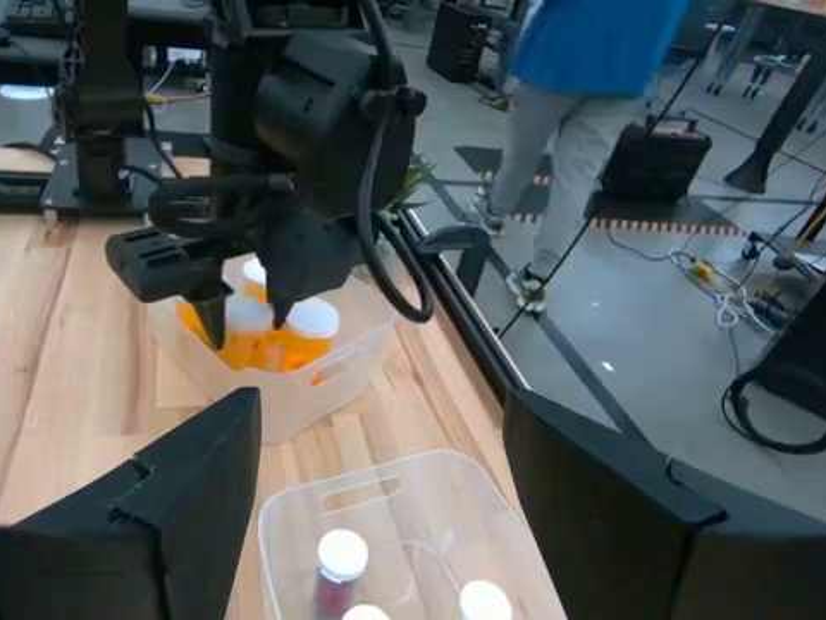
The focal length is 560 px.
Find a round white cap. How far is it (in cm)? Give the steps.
Location: (343, 548)
Edge pixels: (319, 555), (367, 555)
Span in the image = 367 - 319 = 48 px
Physical span ≈ 2.5 cm
Distance from the camera = focal length * physical span / span in the image = 560 * 2.5 / 48 = 29.2 cm
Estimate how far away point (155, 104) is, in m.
3.324
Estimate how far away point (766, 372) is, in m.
1.850
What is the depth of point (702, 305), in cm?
239.8
